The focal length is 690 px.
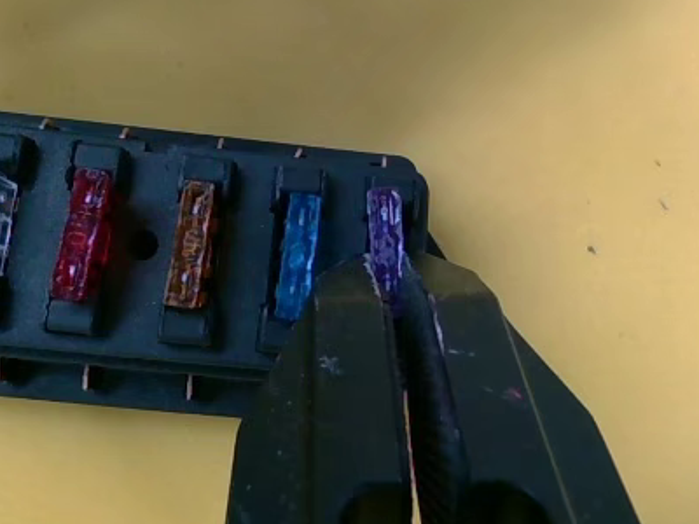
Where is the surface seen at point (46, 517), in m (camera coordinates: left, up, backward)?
(0.060, -0.050, -0.136)

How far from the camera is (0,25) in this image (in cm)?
14.5

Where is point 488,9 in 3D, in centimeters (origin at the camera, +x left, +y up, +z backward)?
(-3.3, 6.0, -16.0)

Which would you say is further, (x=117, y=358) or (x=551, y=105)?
(x=551, y=105)

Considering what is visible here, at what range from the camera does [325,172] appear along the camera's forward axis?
4.76 inches

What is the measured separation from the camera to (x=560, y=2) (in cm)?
16.3

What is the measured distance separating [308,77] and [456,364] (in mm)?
99

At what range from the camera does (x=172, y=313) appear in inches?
4.43

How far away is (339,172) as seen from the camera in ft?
0.399

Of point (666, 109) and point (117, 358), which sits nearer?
point (117, 358)

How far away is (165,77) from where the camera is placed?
0.148m

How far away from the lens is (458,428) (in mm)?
65

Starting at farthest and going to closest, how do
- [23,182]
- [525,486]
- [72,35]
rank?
[72,35], [23,182], [525,486]

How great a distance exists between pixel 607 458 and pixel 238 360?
2.61 inches

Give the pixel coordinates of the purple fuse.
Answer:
(385,226)

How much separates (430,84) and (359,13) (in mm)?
24

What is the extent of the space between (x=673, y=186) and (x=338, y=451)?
0.424ft

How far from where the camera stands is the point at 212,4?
15.2 cm
